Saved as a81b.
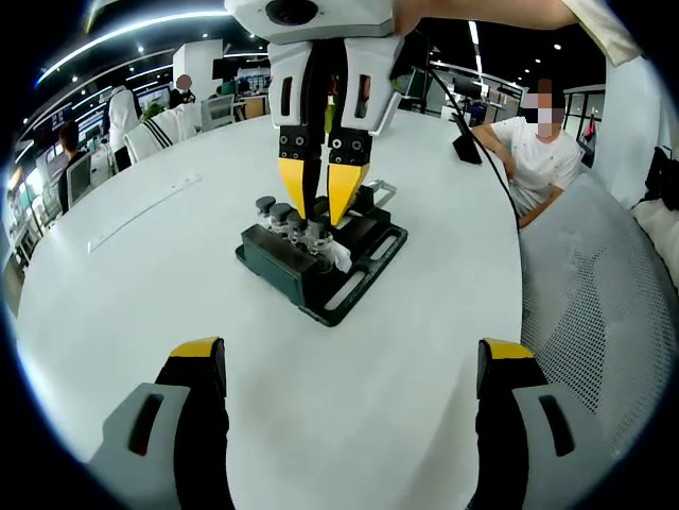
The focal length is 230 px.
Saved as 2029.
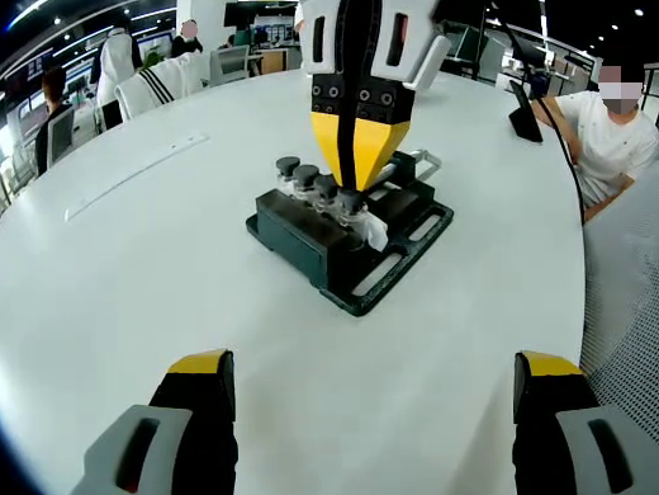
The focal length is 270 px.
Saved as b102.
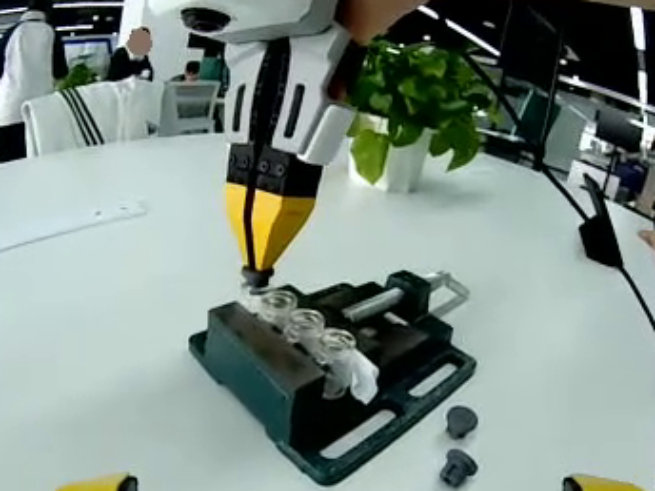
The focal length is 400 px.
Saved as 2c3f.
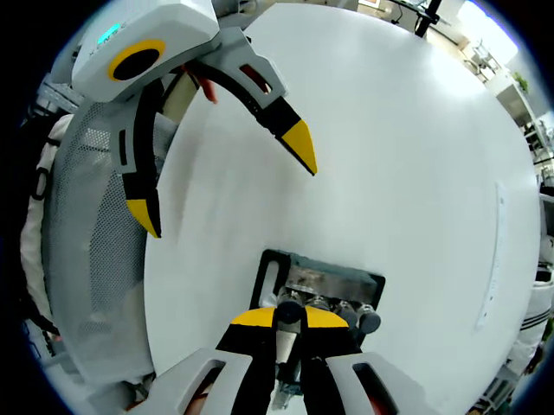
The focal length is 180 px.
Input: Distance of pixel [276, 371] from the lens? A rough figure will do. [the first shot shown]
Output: It's 14cm away.
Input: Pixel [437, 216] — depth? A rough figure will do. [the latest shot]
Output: The depth is 18cm.
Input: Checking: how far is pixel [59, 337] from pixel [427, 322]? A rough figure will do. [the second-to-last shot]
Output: Best guess: 26cm.
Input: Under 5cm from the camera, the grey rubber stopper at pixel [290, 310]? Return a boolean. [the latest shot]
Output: False
